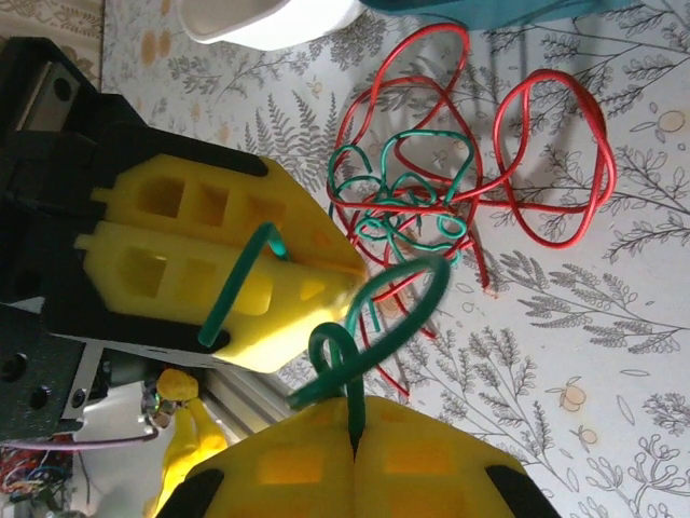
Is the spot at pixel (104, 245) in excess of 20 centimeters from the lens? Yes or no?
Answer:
No.
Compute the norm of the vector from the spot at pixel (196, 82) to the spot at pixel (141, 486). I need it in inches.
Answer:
Looks like 20.5 inches.
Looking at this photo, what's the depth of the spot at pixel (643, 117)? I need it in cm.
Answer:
It's about 18.3 centimeters away.
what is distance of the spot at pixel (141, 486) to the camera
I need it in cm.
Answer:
Around 56.4 centimeters.
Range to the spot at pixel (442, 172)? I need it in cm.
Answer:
Approximately 24.9 centimeters.
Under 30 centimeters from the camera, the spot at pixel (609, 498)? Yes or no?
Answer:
Yes.
